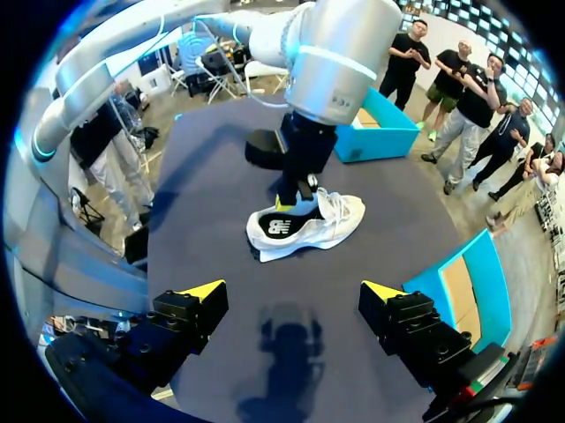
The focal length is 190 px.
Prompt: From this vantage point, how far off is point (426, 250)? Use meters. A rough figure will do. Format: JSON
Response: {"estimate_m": 0.44}

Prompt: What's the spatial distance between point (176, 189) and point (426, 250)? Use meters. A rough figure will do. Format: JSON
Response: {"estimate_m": 0.79}

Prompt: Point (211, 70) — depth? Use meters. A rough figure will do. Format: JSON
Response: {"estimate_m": 1.76}

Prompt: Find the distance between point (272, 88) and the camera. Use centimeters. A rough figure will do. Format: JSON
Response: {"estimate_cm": 243}

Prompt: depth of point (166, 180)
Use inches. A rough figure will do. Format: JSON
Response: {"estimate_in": 21}

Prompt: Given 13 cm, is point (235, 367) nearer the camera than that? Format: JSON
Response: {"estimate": false}

